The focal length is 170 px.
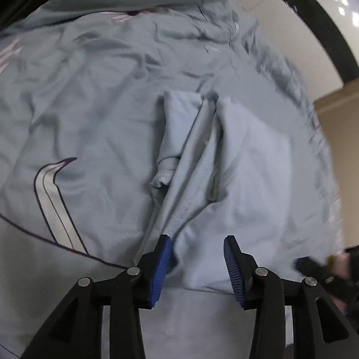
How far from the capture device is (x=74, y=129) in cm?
10.9

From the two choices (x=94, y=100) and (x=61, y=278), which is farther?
(x=94, y=100)

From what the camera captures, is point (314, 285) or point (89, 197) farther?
point (89, 197)

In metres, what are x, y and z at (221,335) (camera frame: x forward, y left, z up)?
(0.121, -0.041, -0.167)

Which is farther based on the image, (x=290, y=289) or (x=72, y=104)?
(x=72, y=104)

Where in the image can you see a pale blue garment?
(251, 176)

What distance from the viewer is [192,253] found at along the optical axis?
12.2 cm

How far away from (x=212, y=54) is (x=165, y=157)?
0.30 m

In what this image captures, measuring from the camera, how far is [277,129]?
1.146 feet

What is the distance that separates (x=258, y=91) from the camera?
0.37 m

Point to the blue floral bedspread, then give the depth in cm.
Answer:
(63, 116), 10.4 cm

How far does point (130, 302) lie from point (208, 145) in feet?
0.43

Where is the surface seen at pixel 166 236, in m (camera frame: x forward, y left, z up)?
(0.105, 0.009, -0.037)

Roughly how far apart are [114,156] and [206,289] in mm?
141

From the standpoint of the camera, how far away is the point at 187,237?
0.13m

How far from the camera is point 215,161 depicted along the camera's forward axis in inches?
5.88

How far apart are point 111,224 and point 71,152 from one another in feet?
0.20

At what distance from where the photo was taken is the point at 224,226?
5.30 inches

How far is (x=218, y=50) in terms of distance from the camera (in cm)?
31.8
